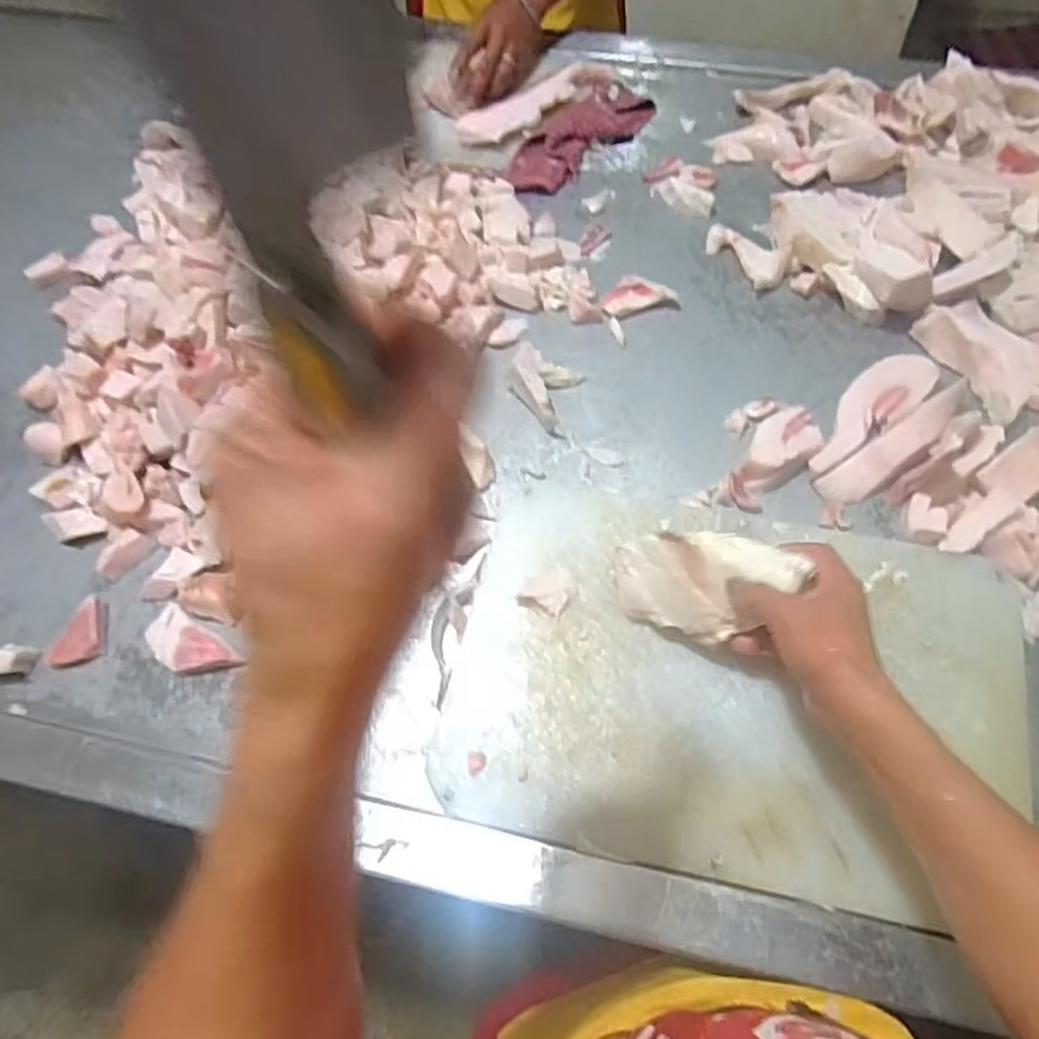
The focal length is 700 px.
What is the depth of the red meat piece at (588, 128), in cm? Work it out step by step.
Edges: (515, 190), (647, 97)
Actual size ~ 20.1 cm
Apparent size = sqrt((647 - 515)**2 + (190 - 97)**2) = 161 px
Depth = focal length * actual size / apparent size = 700 * 20.1 / 161 = 87.4 cm
